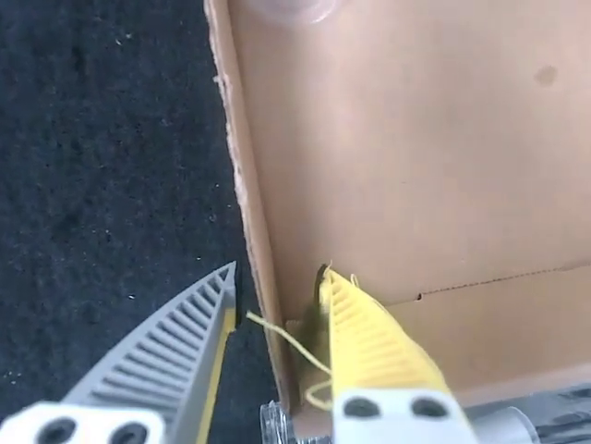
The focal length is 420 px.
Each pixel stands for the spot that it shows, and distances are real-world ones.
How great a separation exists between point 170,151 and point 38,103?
44 millimetres

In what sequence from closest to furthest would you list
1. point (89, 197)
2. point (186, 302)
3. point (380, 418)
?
point (380, 418) < point (186, 302) < point (89, 197)

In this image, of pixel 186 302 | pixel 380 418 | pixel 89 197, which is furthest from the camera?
pixel 89 197

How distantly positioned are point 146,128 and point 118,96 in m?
0.01

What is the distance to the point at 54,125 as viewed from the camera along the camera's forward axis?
13.7 cm

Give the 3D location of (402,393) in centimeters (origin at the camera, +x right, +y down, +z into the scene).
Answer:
(2.2, 3.4, 8.1)

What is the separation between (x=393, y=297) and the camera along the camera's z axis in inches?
6.08

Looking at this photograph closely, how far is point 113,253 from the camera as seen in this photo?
143mm

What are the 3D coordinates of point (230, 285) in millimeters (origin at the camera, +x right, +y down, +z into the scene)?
(-15, 19, 114)

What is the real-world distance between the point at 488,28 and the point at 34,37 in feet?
0.50

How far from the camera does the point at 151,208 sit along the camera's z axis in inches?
5.57

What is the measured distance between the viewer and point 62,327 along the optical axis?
0.15 meters

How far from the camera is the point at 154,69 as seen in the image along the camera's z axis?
5.37 inches

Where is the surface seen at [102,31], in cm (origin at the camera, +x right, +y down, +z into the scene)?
(-5.8, -5.9, 13.4)

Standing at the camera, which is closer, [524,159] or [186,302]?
[186,302]

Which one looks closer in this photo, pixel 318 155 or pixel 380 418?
pixel 380 418

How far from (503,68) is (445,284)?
0.08 metres

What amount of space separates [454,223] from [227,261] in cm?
8.4

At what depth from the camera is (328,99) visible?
0.15m

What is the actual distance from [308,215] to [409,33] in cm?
7.2

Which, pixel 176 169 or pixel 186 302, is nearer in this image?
pixel 186 302

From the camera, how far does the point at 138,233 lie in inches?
5.61

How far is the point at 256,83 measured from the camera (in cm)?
14.6
